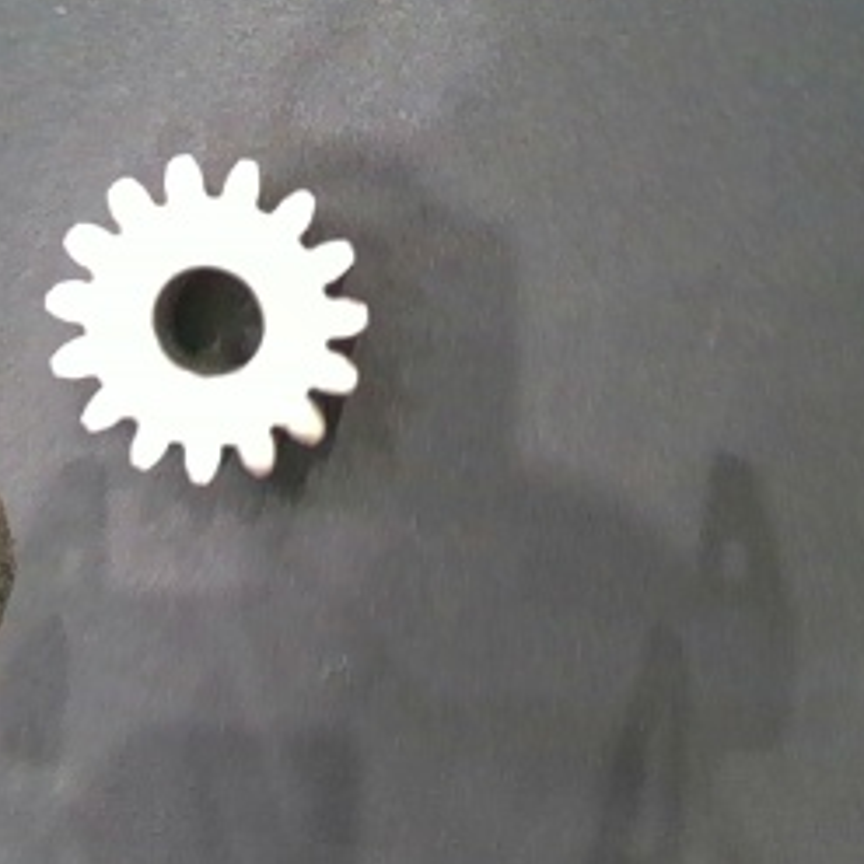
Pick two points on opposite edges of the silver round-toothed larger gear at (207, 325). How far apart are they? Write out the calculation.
True size ≈ 3.7 cm
Edges: (181, 159), (227, 449)
Apparent size = √((227 − 181)² + (449 − 159)²) = 294 px
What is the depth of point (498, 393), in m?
0.178
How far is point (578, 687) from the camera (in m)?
0.191
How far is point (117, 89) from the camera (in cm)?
16.5
